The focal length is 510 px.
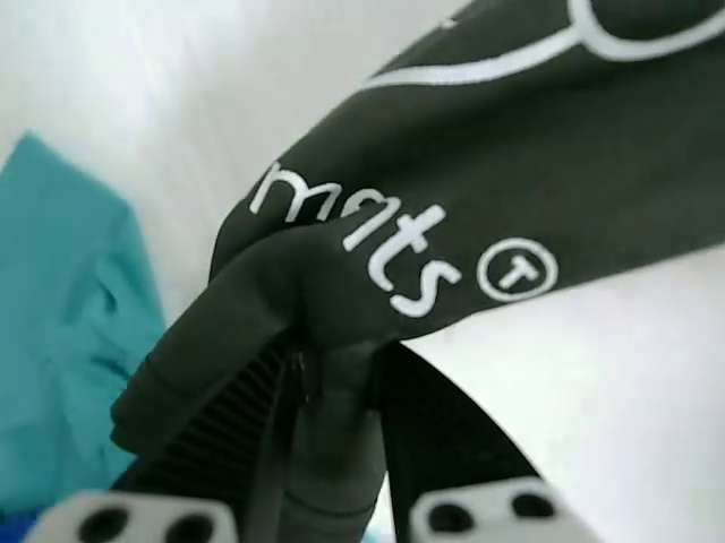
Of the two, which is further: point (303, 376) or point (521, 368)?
point (521, 368)

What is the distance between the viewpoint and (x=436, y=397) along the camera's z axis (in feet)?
0.341

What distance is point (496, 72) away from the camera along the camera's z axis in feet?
0.335

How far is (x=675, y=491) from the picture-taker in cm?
20.8

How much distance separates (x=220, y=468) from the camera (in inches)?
3.35

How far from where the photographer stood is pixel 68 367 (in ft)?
0.573

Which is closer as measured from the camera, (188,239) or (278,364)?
(278,364)

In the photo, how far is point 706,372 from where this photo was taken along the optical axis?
0.191 m

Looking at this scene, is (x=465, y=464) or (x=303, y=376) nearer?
(x=465, y=464)

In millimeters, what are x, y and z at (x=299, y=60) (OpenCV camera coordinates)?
(-16, -65, 163)

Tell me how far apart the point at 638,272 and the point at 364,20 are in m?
0.125

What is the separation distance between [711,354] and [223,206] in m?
0.184

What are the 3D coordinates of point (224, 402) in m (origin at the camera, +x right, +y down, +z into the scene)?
(-0.024, 0.027, 0.100)

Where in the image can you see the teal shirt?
[68,341]

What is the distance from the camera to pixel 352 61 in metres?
0.163

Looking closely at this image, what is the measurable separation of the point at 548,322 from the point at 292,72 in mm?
124

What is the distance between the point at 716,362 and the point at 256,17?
0.201m

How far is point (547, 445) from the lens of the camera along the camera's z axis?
203mm
